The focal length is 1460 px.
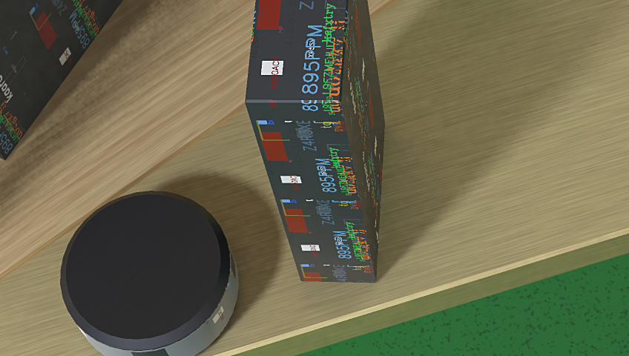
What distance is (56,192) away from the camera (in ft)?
2.53

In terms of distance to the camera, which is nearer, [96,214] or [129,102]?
[96,214]

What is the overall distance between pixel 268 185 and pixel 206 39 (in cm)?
9.6

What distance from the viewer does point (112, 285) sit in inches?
27.91

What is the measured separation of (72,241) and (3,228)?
0.193 ft

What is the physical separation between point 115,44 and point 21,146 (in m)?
0.08

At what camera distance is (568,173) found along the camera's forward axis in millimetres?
747

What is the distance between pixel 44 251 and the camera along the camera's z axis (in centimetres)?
76.1

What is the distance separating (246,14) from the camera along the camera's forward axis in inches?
31.76

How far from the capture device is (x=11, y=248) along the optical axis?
75.8 cm

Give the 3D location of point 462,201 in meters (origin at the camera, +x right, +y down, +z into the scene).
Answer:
(0.076, 0.012, 0.747)

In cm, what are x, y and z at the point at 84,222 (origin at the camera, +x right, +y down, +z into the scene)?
(-11.5, 2.2, 72.9)

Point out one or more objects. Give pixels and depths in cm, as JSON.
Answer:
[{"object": "can", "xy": [150, 277], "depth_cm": 70.9}]

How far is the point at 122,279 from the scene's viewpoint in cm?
71.0

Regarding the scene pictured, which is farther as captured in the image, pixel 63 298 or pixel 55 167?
pixel 55 167

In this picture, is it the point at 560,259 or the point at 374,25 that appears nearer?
the point at 560,259

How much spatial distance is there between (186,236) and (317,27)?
0.563ft

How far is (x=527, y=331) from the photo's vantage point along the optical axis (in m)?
1.60
